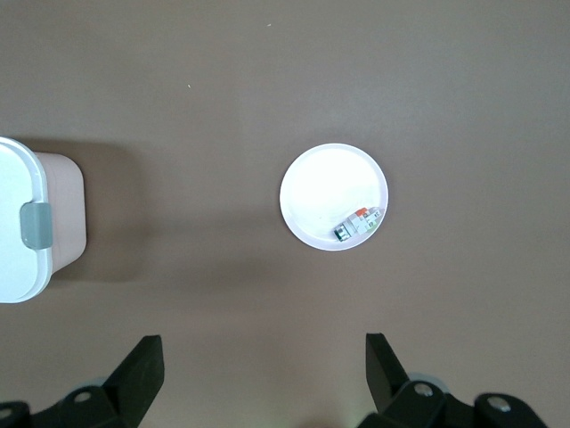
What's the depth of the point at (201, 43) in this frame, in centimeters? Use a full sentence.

In camera coordinates, the point at (201, 43) has a depth of 57.5 centimeters.

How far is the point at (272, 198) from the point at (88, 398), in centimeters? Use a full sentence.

The point at (272, 198) and the point at (88, 398) sit about 51.7 centimeters from each other.

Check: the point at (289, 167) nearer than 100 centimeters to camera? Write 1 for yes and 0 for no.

1

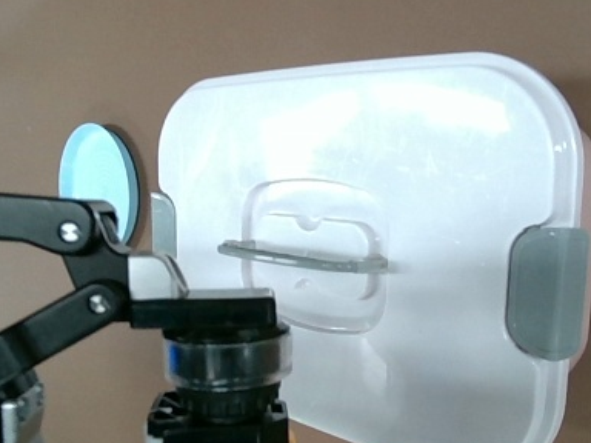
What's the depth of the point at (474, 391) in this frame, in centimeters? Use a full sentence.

In camera coordinates, the point at (474, 391) has a depth of 31.3 centimeters.

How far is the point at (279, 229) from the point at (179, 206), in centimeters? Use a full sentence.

The point at (279, 229) and the point at (179, 206) sit about 10.5 centimeters from each other.

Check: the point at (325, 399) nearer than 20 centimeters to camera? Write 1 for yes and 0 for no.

0

